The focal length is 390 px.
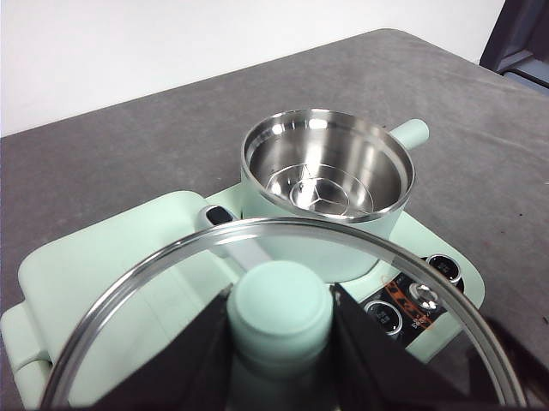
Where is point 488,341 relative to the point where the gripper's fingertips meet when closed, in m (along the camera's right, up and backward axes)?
(0.073, -0.019, -0.017)

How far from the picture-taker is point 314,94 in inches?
27.91

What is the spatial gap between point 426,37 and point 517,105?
18.91 inches

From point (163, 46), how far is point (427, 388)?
0.669m

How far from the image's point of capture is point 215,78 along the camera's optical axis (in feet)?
2.360

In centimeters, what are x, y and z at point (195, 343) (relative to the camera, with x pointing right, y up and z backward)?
(-1.9, -3.1, -8.7)

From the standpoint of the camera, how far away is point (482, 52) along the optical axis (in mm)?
1421

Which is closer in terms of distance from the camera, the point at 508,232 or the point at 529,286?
the point at 529,286

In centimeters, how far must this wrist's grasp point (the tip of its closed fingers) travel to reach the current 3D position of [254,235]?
7.7

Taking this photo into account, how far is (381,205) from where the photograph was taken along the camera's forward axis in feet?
1.248

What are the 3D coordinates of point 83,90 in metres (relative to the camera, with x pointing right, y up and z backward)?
(-0.299, 0.176, -0.593)

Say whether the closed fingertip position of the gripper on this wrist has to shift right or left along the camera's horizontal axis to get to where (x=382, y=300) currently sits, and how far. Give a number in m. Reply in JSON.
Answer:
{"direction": "right", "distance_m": 0.087}

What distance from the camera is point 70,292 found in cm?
29.8

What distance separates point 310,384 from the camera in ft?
0.353

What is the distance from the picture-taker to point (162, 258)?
178mm

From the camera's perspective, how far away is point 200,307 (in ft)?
0.971

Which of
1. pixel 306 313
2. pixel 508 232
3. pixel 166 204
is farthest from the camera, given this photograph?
pixel 508 232

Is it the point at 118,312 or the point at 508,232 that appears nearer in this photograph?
the point at 118,312

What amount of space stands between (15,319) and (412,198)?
45.8cm

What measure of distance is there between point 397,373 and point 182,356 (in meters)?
0.044

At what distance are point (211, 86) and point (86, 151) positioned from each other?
0.252 meters

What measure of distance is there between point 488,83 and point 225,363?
0.869 meters

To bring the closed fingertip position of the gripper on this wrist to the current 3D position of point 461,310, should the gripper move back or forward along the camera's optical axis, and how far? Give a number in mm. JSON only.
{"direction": "forward", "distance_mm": 28}

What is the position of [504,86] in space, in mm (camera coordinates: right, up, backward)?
(453, 244, -794)

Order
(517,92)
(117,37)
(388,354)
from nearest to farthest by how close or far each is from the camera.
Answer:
(388,354), (117,37), (517,92)

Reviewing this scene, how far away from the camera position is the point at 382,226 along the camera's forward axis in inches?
12.69

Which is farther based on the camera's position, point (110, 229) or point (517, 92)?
point (517, 92)
